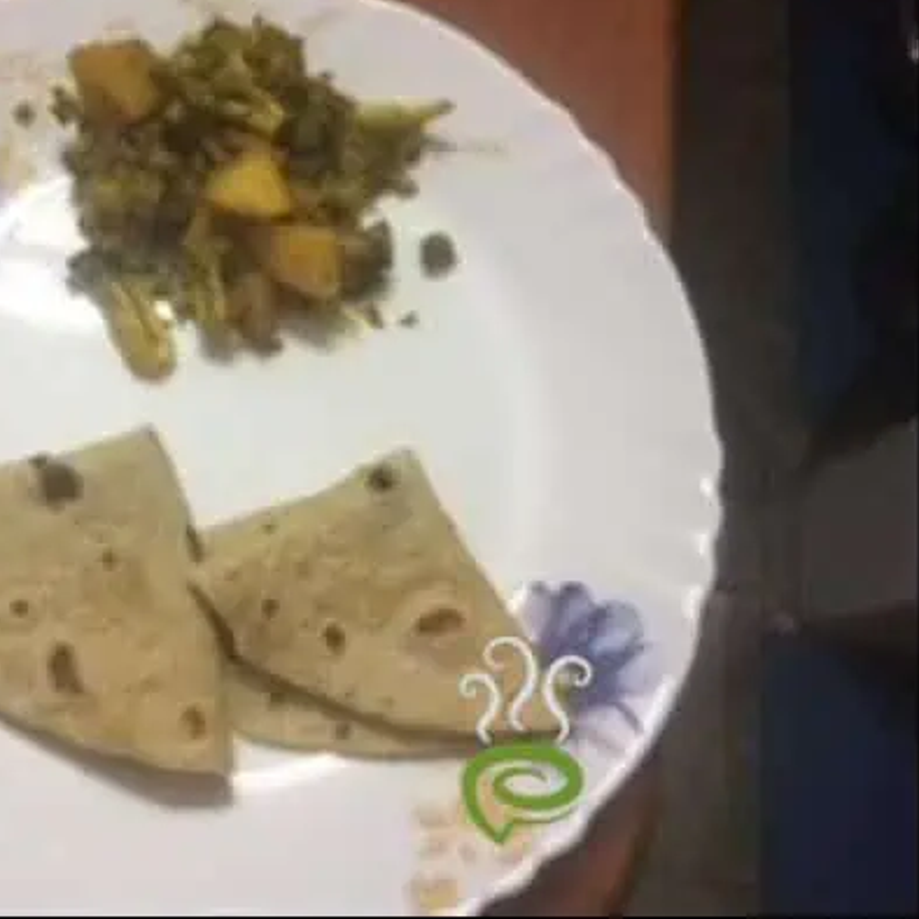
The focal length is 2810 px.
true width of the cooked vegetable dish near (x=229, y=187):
9.1 centimetres
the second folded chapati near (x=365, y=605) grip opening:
9.9 centimetres
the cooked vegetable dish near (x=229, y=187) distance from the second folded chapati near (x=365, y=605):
11.9 centimetres
